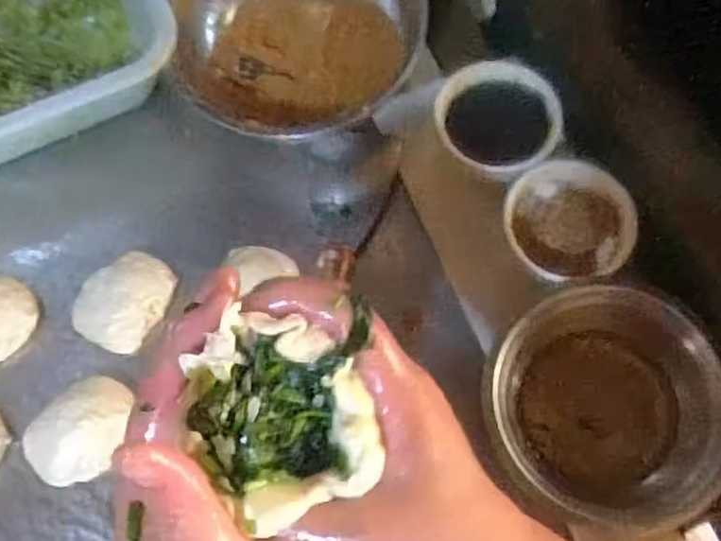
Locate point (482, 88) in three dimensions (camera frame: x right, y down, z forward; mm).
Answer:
(100, -149, 566)

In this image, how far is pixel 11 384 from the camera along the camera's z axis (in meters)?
0.56

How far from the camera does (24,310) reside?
55.5 cm

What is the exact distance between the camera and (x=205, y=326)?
9.77 inches

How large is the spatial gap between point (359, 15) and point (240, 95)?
0.419 ft

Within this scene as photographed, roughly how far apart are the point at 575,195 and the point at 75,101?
1.356 feet

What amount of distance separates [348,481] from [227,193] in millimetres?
458

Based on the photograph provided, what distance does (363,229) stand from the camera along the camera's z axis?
0.56m

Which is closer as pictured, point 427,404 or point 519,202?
point 427,404

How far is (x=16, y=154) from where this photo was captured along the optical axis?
0.59 meters

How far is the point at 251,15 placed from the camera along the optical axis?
609mm

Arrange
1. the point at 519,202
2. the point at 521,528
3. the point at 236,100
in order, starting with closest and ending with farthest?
the point at 521,528 < the point at 519,202 < the point at 236,100

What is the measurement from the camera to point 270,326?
24.7 centimetres

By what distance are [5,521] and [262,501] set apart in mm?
375

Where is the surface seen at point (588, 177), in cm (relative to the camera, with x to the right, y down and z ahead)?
(17.5, -7.2, 52.7)

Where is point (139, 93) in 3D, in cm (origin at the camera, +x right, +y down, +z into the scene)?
(-19.0, -15.3, 61.4)

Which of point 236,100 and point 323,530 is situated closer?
point 323,530

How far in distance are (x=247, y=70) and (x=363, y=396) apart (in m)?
0.45

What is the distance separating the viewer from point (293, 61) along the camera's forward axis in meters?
0.62

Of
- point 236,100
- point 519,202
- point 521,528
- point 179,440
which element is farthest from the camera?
point 236,100

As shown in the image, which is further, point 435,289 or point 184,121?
point 184,121

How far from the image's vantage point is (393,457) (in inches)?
9.91

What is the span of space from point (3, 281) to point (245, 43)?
0.28 metres
